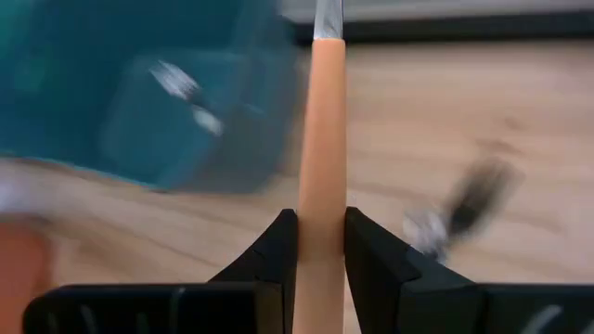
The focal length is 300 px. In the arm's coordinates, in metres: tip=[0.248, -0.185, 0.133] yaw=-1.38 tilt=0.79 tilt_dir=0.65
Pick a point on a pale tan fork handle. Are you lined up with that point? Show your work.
Pale tan fork handle: pixel (322, 182)
Spot straight below the gripper: (324, 218)
Offset right in the image ≈ 0.004 m
Offset up in the image ≈ 0.010 m
Image right, in the arm's axes = (cos(yaw), sin(yaw)) = (cos(-1.38), sin(-1.38)) = (0.190, -0.982)
Image up, in the arm's axes = (-sin(yaw), cos(yaw)) = (0.982, 0.190)
Move = offset right · image right + offset up · image up = 0.004 · (0.190, -0.982) + 0.010 · (0.982, 0.190) = (0.011, -0.002) m
New position = tip + move = (0.248, -0.185) + (0.011, -0.002) = (0.259, -0.187) m
Distance to move = √(0.011² + (-0.002)²) = 0.011 m
Lined up (within 0.02 m)? 0.011 < 0.02, so yes
